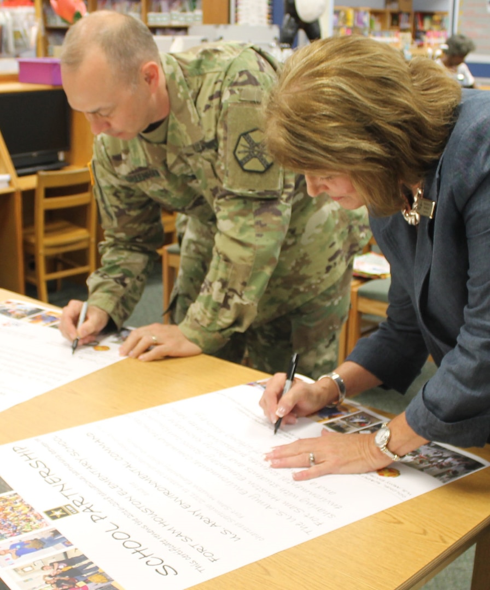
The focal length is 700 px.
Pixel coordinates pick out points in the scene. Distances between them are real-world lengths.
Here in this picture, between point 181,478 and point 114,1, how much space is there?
6.69 meters

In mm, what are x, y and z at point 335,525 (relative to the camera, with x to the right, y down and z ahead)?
(117, 297, 896)

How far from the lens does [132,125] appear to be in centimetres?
144

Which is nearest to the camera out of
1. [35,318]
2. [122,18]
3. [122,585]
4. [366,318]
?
[122,585]

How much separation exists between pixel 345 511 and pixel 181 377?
1.76 ft

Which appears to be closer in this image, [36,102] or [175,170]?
[175,170]

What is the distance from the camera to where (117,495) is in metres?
0.96

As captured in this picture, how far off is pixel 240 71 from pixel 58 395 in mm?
753

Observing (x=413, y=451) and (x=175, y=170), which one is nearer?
(x=413, y=451)

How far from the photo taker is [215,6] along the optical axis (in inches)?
189

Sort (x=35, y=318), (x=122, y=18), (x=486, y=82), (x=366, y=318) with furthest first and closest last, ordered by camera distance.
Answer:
(x=486, y=82) > (x=366, y=318) > (x=35, y=318) > (x=122, y=18)

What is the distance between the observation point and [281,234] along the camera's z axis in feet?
4.81

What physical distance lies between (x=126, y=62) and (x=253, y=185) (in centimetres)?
35

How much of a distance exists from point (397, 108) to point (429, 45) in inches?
272

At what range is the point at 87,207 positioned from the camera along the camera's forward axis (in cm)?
430

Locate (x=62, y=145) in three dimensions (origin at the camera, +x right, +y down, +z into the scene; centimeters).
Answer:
(-118, -97, 452)

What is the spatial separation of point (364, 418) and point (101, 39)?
2.87 ft

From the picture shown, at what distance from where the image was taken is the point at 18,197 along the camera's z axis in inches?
154

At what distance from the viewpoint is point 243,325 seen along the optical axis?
151 cm

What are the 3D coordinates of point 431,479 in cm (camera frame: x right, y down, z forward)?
(27, 27, 102)

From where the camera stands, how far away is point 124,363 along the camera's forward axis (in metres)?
1.45

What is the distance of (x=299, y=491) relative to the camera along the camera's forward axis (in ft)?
3.22

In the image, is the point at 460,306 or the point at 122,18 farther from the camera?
the point at 122,18
